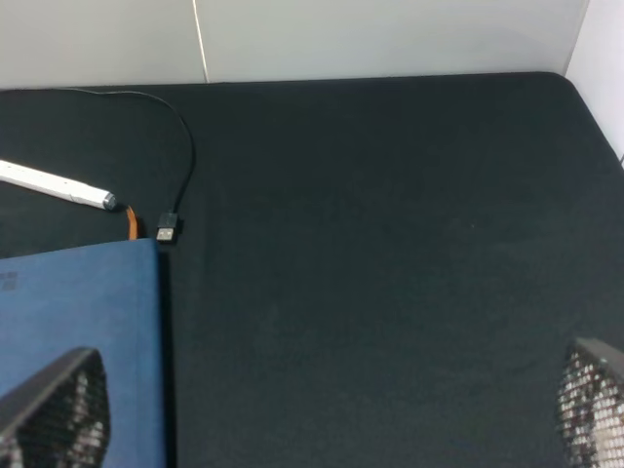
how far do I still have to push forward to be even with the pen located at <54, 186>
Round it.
0.38 meters.
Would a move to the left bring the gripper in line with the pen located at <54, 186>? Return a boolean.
True
